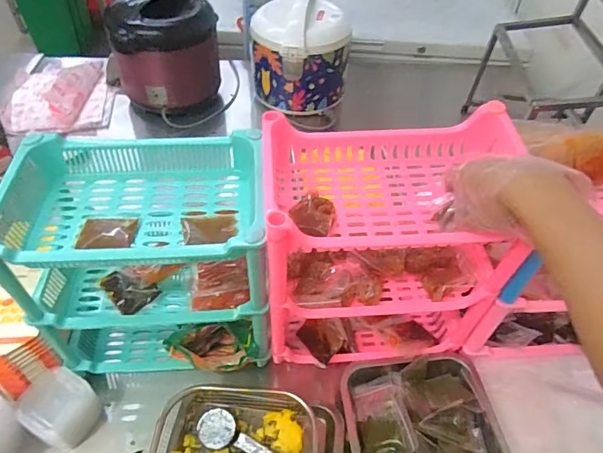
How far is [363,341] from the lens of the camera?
0.755 m

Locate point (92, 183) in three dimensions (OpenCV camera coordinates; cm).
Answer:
(-28.1, -5.8, 59.7)

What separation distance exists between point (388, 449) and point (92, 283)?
1.622ft

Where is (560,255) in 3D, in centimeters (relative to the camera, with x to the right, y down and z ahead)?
(19.0, 2.1, 32.6)

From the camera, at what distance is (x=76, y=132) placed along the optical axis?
1.122 m

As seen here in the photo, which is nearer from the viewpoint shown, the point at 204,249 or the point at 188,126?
the point at 204,249

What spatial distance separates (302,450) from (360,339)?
0.688ft

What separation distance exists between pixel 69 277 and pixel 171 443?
285 mm

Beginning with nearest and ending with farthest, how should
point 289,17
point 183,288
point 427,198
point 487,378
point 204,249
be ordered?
1. point 204,249
2. point 427,198
3. point 183,288
4. point 487,378
5. point 289,17

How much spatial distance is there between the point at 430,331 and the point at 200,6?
0.917m

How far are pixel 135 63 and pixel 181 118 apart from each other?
17.9 cm

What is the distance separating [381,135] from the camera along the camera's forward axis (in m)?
0.582

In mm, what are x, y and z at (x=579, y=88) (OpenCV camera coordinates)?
(899, -444, 1433)

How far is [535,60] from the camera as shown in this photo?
152.7 cm

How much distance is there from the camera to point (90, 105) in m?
1.186

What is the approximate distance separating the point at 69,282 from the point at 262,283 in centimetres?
31.9

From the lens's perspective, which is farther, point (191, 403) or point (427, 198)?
point (191, 403)

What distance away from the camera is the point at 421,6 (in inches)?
70.80

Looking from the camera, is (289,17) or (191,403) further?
(289,17)

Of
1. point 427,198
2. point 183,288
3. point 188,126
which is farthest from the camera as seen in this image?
point 188,126

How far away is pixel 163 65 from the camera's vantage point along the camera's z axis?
42.59 inches

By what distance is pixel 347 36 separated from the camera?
1.081 metres

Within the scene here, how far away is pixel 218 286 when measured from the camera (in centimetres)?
64.4
